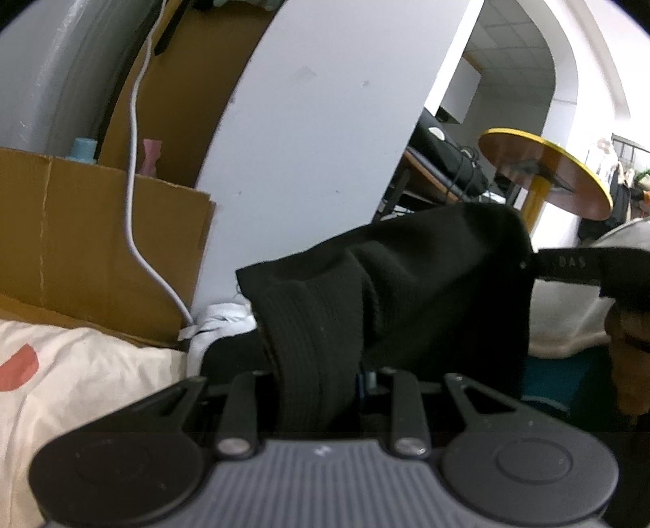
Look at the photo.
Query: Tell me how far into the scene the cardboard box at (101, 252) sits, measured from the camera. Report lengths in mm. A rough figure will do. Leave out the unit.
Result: 286
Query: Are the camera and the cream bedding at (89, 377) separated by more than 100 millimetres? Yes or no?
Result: yes
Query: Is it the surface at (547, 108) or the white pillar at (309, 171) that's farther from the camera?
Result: surface at (547, 108)
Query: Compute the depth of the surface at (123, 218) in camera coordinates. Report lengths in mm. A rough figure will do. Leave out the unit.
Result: 277
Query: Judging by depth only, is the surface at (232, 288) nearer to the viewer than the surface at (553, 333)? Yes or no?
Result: no
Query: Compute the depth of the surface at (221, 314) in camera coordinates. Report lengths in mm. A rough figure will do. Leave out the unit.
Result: 351
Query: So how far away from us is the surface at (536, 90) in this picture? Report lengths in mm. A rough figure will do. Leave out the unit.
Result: 1937
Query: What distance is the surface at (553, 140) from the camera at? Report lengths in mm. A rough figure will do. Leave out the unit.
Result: 1383
